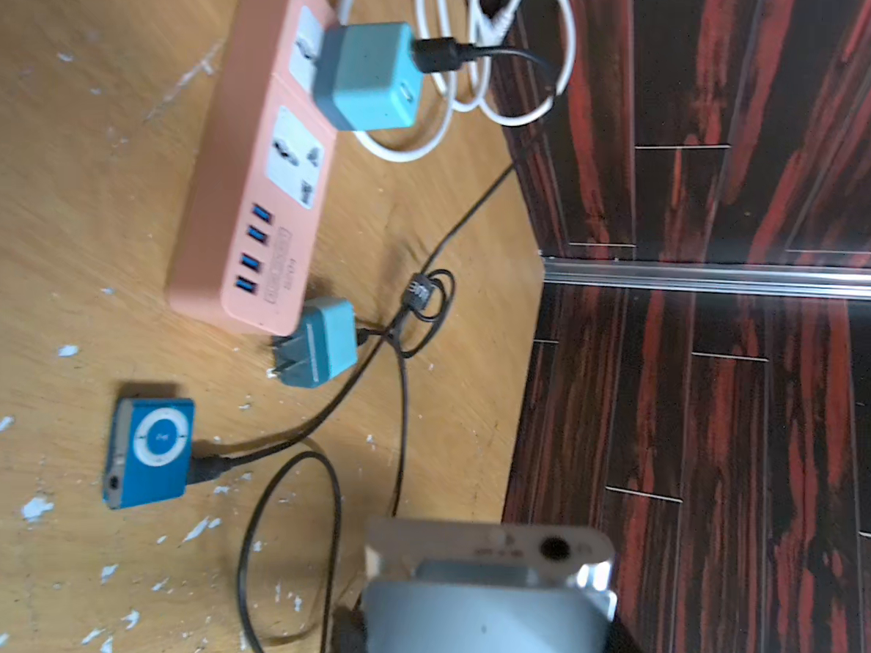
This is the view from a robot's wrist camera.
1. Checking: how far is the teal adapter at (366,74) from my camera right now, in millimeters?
About 235 millimeters from the camera.
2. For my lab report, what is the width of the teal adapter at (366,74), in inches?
Somewhere near 2.1 inches.
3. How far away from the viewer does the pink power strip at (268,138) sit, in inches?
About 8.7 inches from the camera.
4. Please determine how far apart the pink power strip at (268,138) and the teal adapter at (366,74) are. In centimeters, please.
Around 5.5 centimeters.
